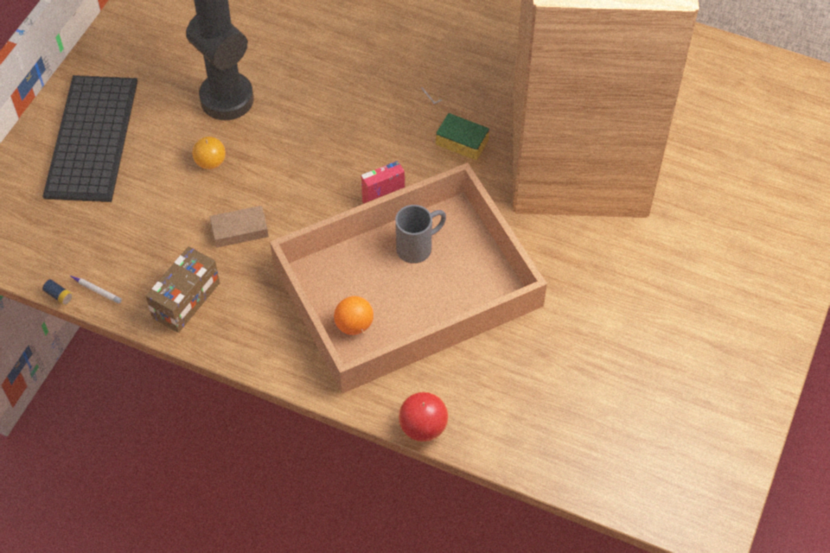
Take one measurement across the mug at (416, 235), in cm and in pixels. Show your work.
Actual size ~ 10.7 cm
Opposite edges: (411, 263), (423, 206)
Size in pixels = sqrt((423 - 411)**2 + (263 - 206)**2) = 58 px
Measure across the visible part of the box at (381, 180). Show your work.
Actual size ~ 8.5 cm
Opposite edges: (361, 189), (404, 172)
Size in pixels = sqrt((404 - 361)**2 + (189 - 172)**2) = 46 px
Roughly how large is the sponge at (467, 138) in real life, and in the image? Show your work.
Actual size ~ 9.4 cm
Opposite edges: (439, 127), (485, 145)
Size in pixels = sqrt((485 - 439)**2 + (145 - 127)**2) = 49 px
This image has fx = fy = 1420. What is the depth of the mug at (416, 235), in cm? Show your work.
Distance = focal length * actual size / size in pixels = 1420 * 10.7 / 58 = 262.0 cm
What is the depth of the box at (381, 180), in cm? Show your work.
Distance = focal length * actual size / size in pixels = 1420 * 8.5 / 46 = 262.4 cm
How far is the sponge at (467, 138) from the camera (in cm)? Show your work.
Distance = focal length * actual size / size in pixels = 1420 * 9.4 / 49 = 272.4 cm
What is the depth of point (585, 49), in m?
2.277
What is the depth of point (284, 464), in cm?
317.3
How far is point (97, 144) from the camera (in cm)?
273.0
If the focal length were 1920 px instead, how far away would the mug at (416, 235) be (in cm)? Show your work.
Distance = focal length * actual size / size in pixels = 1920 * 10.7 / 58 = 354.2 cm
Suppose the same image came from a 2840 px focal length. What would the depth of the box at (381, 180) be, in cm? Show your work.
Distance = focal length * actual size / size in pixels = 2840 * 8.5 / 46 = 524.8 cm
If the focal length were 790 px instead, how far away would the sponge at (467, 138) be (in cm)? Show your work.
Distance = focal length * actual size / size in pixels = 790 * 9.4 / 49 = 151.6 cm
